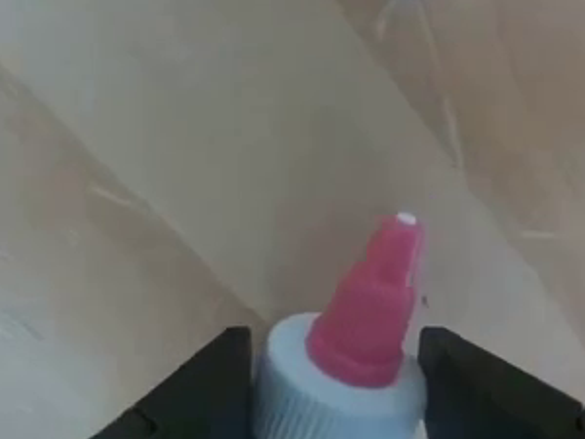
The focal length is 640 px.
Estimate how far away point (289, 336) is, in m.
0.10
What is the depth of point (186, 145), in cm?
10.3
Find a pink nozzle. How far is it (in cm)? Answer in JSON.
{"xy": [357, 332], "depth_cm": 9.3}
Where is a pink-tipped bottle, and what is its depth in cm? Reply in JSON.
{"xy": [340, 383], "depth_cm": 9.3}
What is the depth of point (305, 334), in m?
0.10
